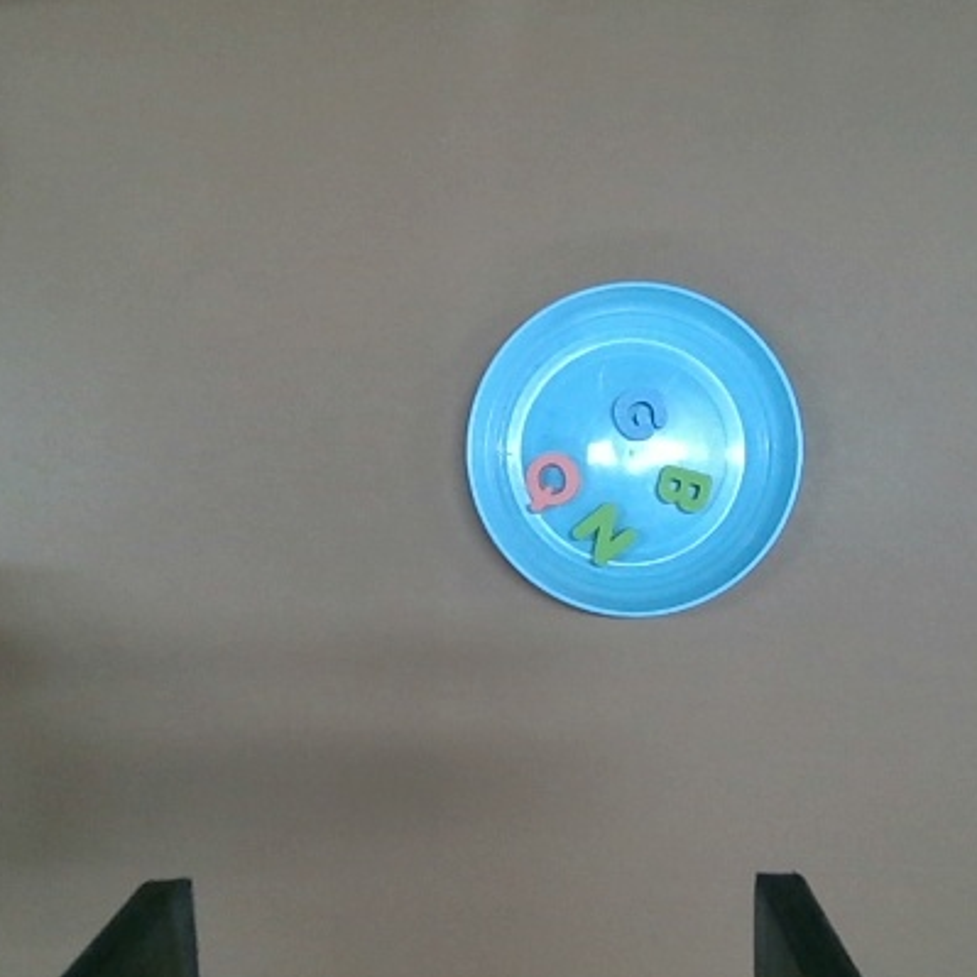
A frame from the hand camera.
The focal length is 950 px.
For alignment with the blue plate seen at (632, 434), would you move the gripper left or right?
Answer:
right
What's the remaining forward stroke to the blue plate, in cm? Just the number.
Answer:
42.6
